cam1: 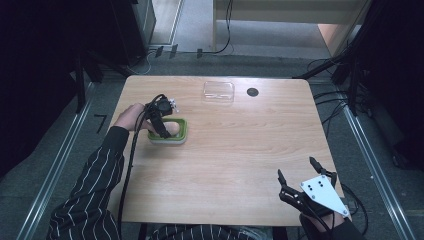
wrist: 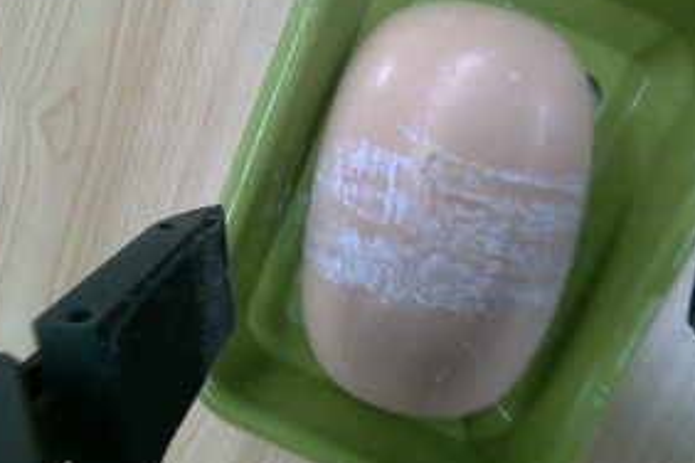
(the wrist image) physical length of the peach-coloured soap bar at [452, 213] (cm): 8.7
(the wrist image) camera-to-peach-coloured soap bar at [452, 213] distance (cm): 10.2
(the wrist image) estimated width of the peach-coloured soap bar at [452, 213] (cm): 5.4
